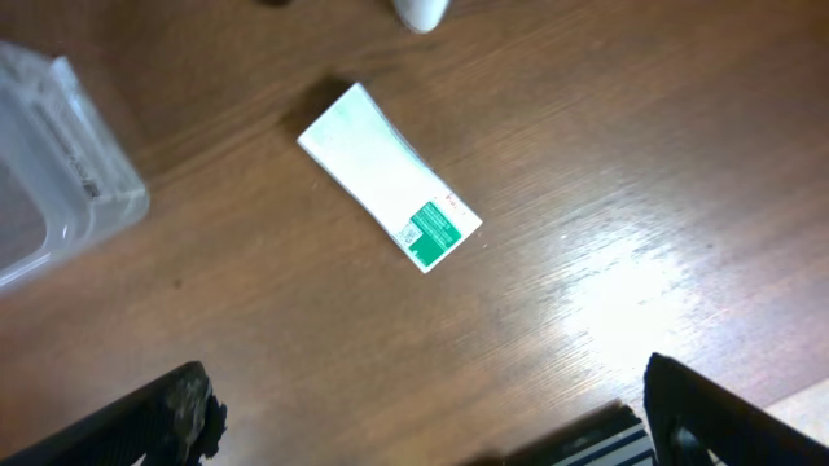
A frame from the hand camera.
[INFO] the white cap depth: 10.4 inches
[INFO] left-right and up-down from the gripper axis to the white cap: 0.3 inches right / 3.2 inches up
